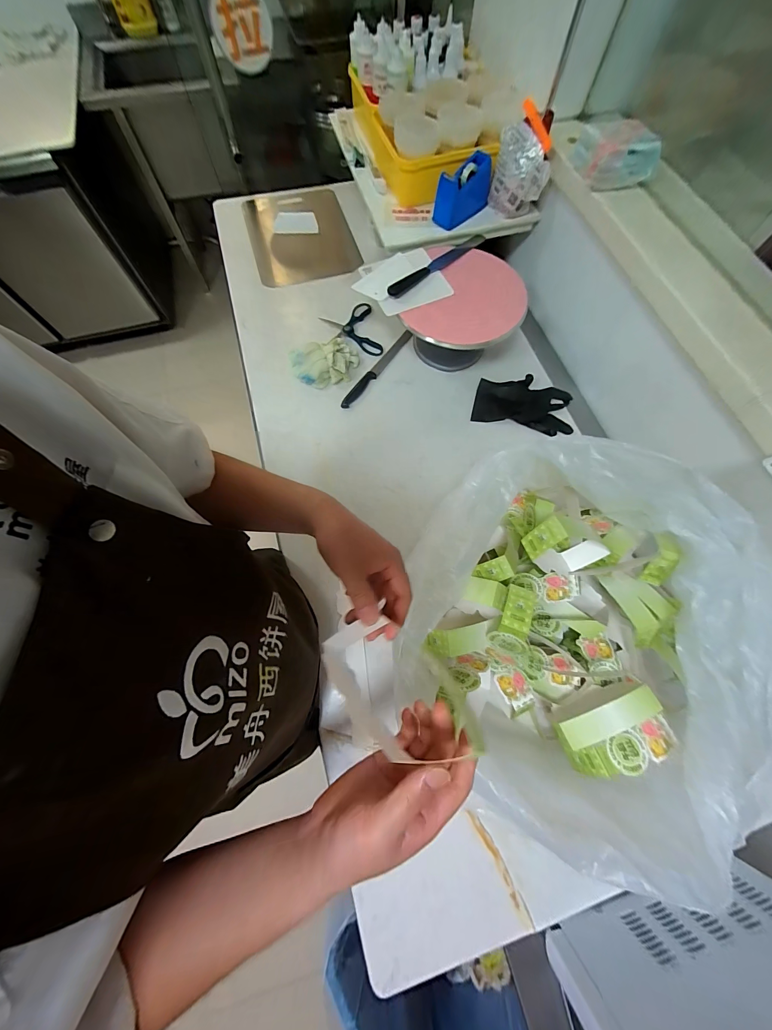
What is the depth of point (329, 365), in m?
0.80
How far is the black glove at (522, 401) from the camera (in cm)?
79.7
